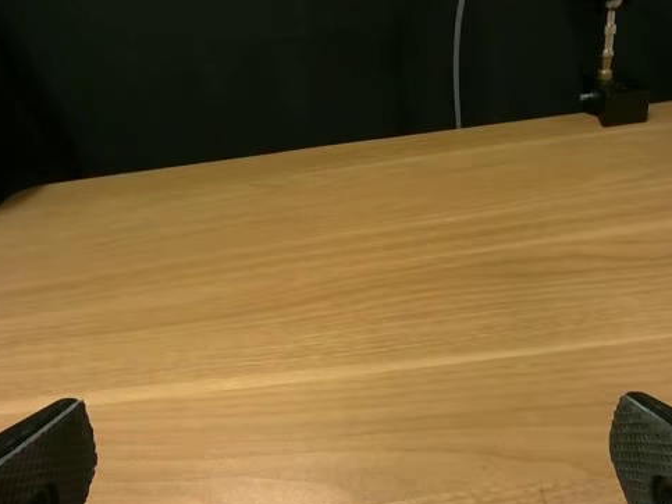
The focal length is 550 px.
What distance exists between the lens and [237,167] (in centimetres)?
59.4

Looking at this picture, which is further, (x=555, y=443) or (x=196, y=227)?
(x=196, y=227)

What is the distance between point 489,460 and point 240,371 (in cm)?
15.0

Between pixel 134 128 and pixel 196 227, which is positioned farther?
pixel 134 128

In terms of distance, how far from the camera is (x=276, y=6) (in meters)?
0.61

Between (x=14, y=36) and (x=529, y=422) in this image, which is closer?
(x=529, y=422)

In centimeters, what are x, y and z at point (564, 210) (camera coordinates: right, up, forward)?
(18.0, 3.3, 42.5)

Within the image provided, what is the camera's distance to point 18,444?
69 mm

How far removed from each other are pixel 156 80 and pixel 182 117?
54mm

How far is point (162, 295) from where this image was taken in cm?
40.8

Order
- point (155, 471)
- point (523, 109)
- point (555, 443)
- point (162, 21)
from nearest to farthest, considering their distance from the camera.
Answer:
1. point (555, 443)
2. point (155, 471)
3. point (162, 21)
4. point (523, 109)

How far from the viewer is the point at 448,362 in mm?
308

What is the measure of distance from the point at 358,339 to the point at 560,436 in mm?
126

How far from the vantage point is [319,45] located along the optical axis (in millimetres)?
633

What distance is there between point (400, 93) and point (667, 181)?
328mm

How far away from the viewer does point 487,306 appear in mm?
344

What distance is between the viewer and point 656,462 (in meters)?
0.07

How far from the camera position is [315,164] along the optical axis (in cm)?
57.1

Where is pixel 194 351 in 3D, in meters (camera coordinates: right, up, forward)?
(-0.090, -0.063, 0.349)

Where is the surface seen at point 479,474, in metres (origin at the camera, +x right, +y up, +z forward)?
(0.065, -0.100, 0.248)

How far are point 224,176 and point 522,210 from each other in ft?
1.01

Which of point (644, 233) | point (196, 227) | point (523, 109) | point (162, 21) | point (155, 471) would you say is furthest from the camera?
point (523, 109)

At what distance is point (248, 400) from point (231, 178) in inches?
12.49
